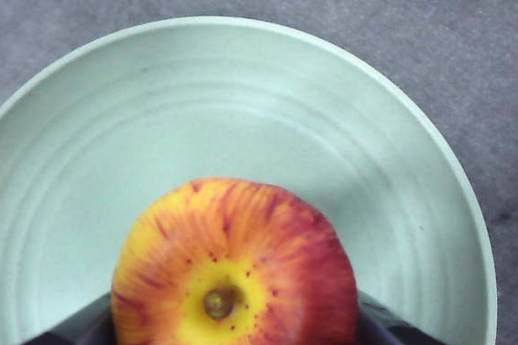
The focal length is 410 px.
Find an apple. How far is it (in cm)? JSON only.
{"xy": [235, 290], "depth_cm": 10.0}
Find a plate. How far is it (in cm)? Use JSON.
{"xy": [160, 104], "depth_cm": 17.6}
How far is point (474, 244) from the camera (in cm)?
14.1
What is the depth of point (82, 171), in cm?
17.6
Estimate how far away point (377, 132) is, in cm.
15.5
